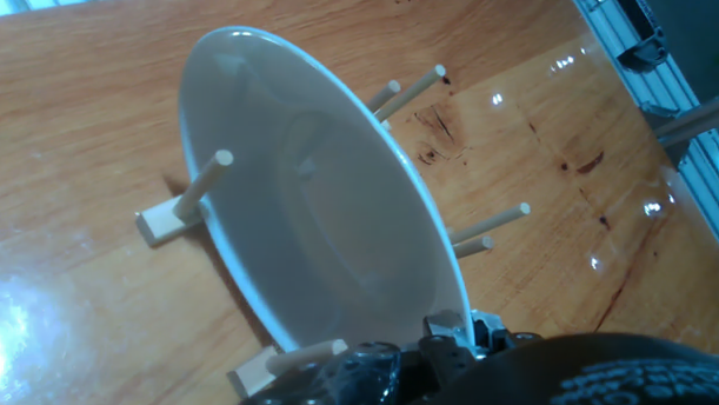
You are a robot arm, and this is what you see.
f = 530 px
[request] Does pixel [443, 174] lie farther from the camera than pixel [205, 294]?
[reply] yes
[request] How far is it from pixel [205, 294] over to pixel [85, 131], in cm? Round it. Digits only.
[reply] 13
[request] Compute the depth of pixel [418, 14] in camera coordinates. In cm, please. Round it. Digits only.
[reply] 54
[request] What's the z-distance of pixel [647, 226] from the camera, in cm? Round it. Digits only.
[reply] 62
